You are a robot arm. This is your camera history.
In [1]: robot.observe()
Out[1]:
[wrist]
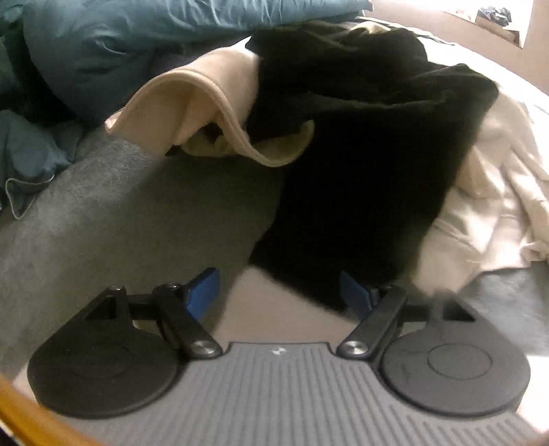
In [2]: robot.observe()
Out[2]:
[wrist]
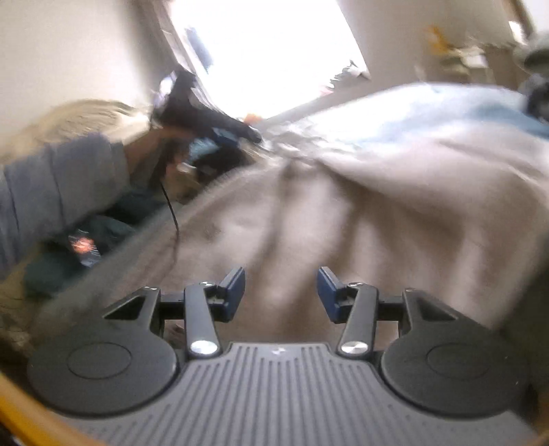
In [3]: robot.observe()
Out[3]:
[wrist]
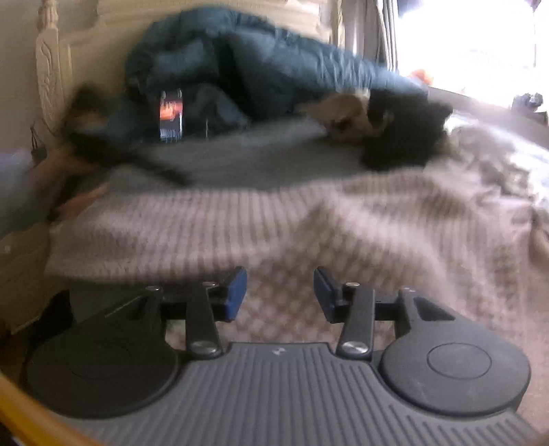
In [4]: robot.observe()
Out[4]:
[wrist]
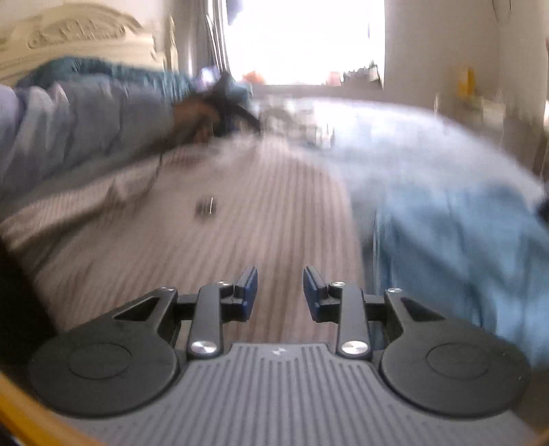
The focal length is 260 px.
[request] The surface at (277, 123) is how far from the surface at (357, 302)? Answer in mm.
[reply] 800 millimetres.
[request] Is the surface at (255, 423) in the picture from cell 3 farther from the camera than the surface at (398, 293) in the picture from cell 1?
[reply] No.
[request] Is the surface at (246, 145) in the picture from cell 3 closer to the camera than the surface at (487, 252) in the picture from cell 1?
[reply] No.
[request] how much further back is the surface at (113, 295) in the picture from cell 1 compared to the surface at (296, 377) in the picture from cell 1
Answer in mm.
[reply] 25 millimetres.
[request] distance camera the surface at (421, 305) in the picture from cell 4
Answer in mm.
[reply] 79 millimetres.
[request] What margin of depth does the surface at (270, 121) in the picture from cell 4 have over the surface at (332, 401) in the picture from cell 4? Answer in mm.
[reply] 738 millimetres.
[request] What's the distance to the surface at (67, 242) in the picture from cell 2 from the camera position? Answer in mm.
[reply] 700 millimetres.
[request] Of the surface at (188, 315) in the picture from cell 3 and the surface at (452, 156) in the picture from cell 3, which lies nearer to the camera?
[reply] The surface at (188, 315) in the picture from cell 3.
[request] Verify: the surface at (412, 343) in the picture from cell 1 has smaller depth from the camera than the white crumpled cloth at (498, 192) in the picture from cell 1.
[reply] Yes.
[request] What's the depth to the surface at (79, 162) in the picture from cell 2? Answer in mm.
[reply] 242 millimetres.
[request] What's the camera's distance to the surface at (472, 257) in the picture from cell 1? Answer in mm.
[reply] 157 millimetres.
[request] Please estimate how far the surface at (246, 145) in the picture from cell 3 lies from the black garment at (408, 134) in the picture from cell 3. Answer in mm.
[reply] 337 millimetres.
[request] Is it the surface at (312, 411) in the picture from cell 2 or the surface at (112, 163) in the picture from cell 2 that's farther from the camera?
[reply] The surface at (112, 163) in the picture from cell 2.
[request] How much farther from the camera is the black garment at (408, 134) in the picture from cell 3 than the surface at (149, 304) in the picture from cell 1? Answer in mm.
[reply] 335 millimetres.
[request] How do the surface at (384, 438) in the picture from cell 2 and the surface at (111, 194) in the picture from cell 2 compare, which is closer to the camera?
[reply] The surface at (384, 438) in the picture from cell 2.
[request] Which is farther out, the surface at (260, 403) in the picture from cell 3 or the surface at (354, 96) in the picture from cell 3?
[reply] The surface at (354, 96) in the picture from cell 3.
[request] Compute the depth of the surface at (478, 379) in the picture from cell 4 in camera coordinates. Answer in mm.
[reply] 40 millimetres.
